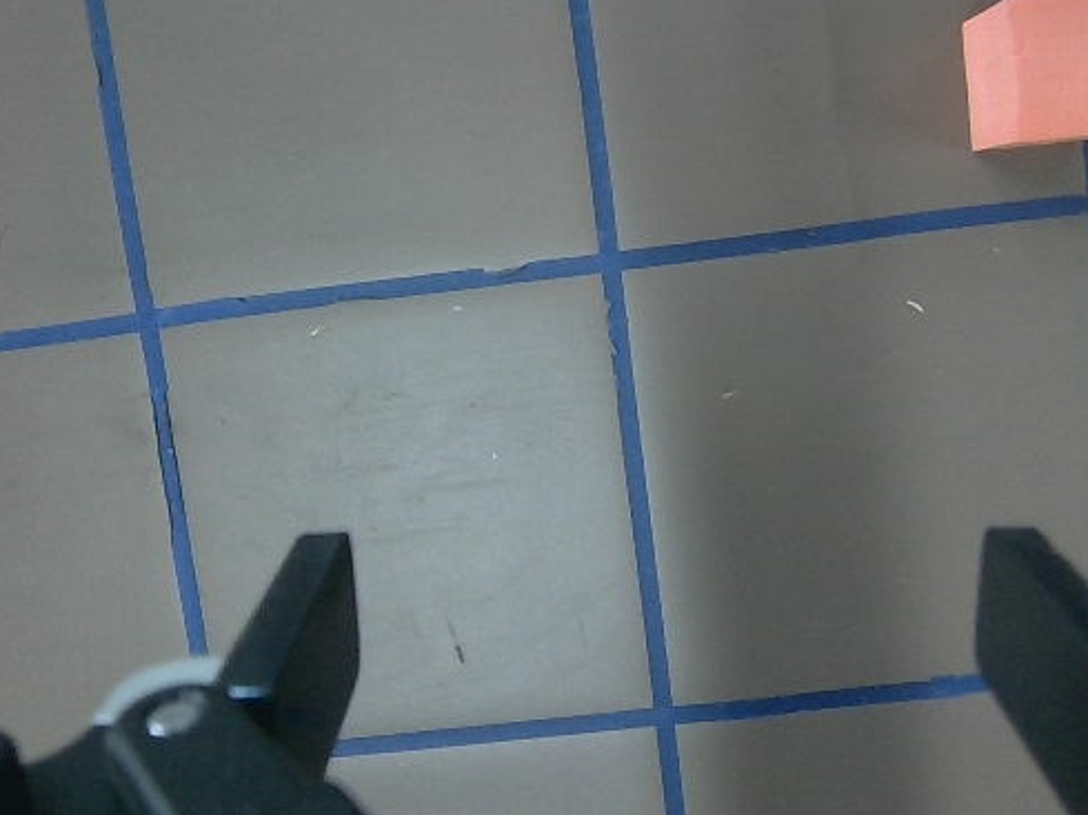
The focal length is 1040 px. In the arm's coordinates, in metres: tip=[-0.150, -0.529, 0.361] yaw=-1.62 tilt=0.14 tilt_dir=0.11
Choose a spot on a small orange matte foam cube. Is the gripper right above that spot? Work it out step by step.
Small orange matte foam cube: at (1058, 61)
Spot straight below the gripper: (648, 329)
Error right in the image ~ 0.176 m
Error up in the image ~ 0.120 m
Image right, in the arm's axes = (cos(yaw), sin(yaw)) = (cos(-1.62), sin(-1.62)) = (-0.049, -0.999)
Image up, in the arm's axes = (-sin(yaw), cos(yaw)) = (0.999, -0.049)
Move = error right * image right + error up * image up = 0.176 * (-0.049, -0.999) + 0.120 * (0.999, -0.049) = (0.111, -0.182) m
Target = tip + move = (-0.150, -0.529) + (0.111, -0.182) = (-0.039, -0.711) m
Distance to move = sqrt(0.111**2 + (-0.182)**2) = 0.213 m
Lined up (within 0.02 m)? 0.213 >= 0.02, so no
